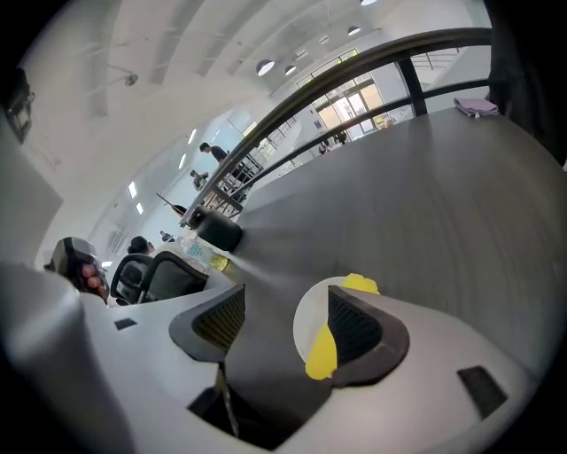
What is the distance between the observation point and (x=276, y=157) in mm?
4180

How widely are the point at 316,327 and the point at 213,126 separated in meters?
5.882

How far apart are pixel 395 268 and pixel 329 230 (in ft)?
0.501

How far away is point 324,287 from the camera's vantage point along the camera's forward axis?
0.213m

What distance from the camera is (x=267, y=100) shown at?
3.970 m

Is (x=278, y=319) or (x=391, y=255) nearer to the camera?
(x=391, y=255)

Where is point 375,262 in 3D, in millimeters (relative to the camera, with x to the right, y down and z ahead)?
(148, 63, 190)

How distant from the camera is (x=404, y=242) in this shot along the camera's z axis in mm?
172

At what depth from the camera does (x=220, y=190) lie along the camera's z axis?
1.057m

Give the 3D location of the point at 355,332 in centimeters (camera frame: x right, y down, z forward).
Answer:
(3.8, 5.7, 5.5)

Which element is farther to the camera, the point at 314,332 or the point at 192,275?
the point at 192,275

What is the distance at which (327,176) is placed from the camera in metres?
0.406

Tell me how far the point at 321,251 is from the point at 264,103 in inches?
233.18

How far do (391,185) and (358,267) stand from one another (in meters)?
0.189

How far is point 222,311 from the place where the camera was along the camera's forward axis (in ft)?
0.211

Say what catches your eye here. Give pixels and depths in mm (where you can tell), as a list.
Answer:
- yellow corn cob (321,356)
- dark grey bench (425,204)
- round white plate (305,324): 196 mm

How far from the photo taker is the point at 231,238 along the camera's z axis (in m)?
0.519

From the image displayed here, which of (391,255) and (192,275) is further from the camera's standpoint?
(192,275)
